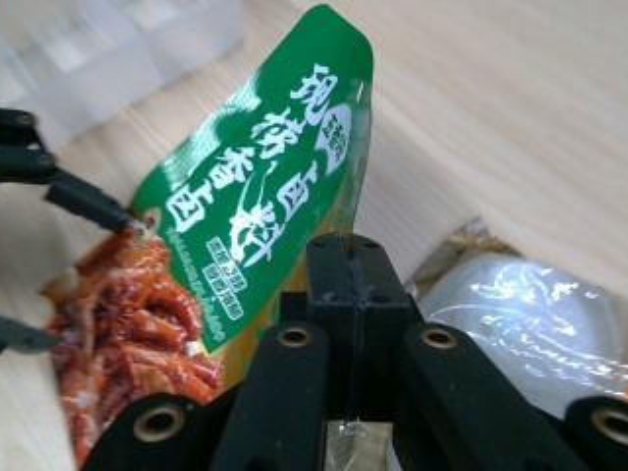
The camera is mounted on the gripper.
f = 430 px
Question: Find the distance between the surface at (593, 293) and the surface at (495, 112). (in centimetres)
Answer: 15.6 cm

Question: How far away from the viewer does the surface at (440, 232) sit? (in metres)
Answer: 0.251 m

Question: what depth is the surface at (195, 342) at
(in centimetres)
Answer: 18.6 cm

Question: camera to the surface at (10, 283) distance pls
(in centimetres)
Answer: 24.7 cm

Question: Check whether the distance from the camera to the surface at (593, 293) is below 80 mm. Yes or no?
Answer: No

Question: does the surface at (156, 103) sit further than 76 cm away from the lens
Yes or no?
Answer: No

